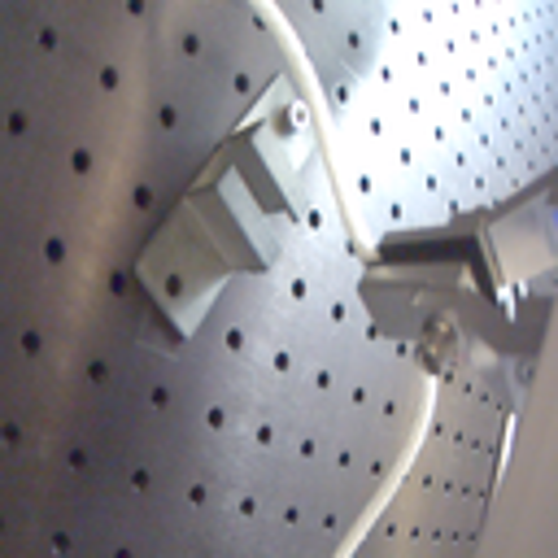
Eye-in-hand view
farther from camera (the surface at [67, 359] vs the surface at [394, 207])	surface at [394, 207]
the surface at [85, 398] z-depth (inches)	5.9
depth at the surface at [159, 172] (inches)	6.4
